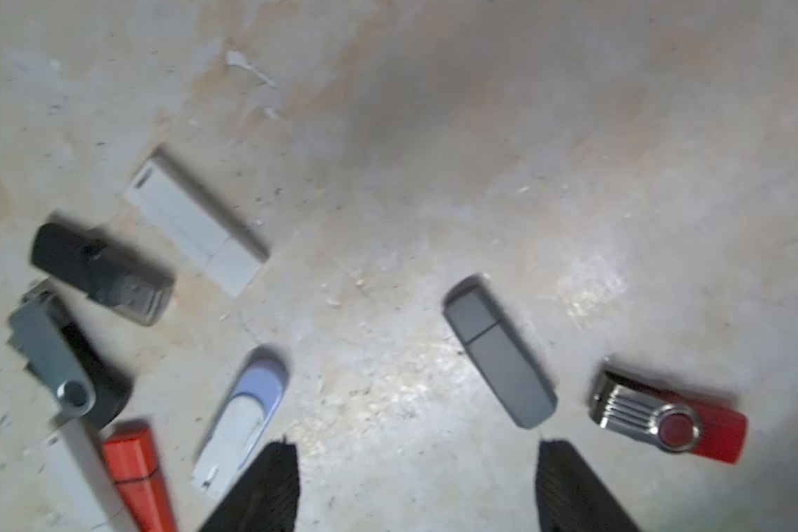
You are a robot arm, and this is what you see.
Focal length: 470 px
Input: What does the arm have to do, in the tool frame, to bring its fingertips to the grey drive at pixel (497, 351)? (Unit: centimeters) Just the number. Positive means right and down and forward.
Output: 3.8, 3.7, 7.2
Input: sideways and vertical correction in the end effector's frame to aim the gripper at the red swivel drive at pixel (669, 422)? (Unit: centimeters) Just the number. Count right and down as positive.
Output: 10.1, 5.8
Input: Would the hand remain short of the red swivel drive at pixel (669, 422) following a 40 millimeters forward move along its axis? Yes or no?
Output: Yes
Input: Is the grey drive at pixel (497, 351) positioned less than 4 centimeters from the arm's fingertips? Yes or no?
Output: No
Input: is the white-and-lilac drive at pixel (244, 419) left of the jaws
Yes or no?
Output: Yes
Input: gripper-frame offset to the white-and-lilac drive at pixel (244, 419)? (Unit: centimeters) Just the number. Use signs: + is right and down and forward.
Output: -6.0, 6.8, 6.8
